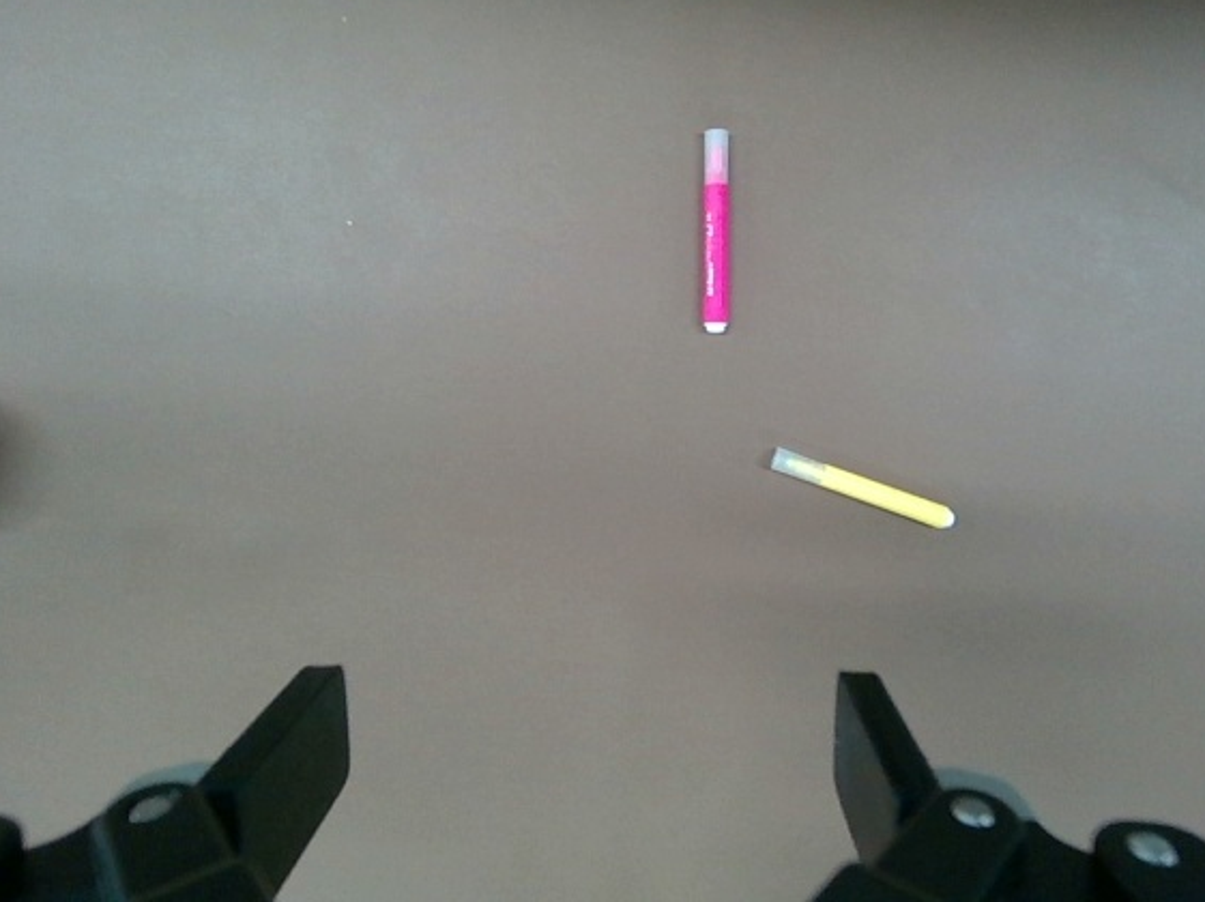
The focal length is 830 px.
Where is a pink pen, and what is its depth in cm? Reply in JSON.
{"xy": [716, 140], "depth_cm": 54.5}
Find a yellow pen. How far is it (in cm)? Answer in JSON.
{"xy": [819, 473], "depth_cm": 56.5}
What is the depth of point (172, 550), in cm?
56.8
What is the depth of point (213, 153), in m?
0.55
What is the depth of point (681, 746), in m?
0.59
